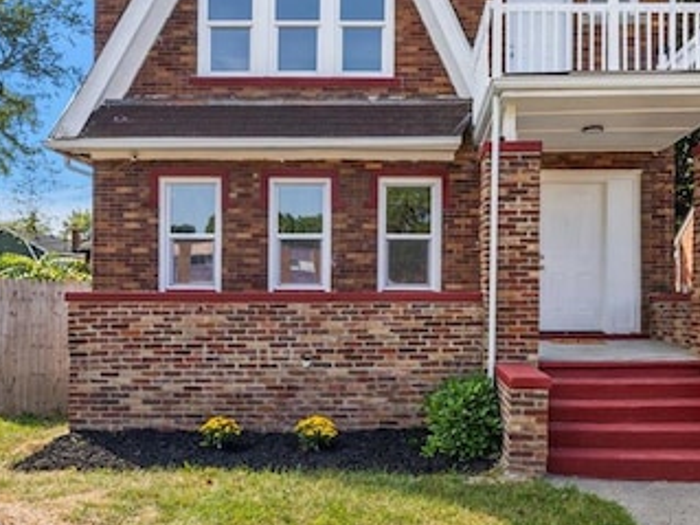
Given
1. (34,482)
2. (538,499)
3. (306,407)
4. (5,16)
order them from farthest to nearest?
1. (5,16)
2. (306,407)
3. (34,482)
4. (538,499)

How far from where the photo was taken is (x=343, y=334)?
8345 mm

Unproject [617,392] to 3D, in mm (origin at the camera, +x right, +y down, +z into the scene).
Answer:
(2791, 1352, 7177)

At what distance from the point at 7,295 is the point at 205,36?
4529 mm

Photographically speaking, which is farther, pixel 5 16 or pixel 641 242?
pixel 5 16

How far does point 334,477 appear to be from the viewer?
6.46m

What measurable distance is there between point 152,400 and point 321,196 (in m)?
3.40

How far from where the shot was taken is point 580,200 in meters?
9.86

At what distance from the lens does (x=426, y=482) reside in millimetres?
6224

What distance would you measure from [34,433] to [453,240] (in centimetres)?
560

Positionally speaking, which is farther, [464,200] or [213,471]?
[464,200]

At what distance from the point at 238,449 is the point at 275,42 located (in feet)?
18.7

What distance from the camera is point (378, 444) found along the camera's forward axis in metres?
7.67

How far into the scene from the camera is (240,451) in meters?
7.68

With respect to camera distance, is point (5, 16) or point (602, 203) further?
point (5, 16)

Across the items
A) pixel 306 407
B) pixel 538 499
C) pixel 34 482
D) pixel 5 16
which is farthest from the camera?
pixel 5 16

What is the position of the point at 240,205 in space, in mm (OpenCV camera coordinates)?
(-1461, -795, 10166)

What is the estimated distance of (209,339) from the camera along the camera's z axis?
858 centimetres

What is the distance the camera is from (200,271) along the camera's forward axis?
10.4 m

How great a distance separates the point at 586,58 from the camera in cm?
971

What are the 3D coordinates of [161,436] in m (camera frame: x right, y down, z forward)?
(-2.04, 1.92, 8.43)

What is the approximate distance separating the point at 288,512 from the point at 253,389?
322cm

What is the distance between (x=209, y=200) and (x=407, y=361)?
152 inches
